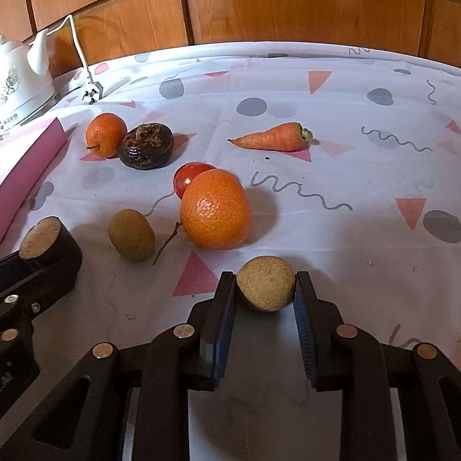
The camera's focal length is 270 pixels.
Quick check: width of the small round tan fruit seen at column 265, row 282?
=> 0.9 in
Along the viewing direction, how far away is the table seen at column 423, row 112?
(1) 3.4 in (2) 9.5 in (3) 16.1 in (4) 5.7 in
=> 2
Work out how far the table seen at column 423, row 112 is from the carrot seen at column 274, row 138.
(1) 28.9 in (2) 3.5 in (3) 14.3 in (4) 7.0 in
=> 4
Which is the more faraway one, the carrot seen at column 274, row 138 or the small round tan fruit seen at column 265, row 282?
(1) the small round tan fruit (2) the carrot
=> 2
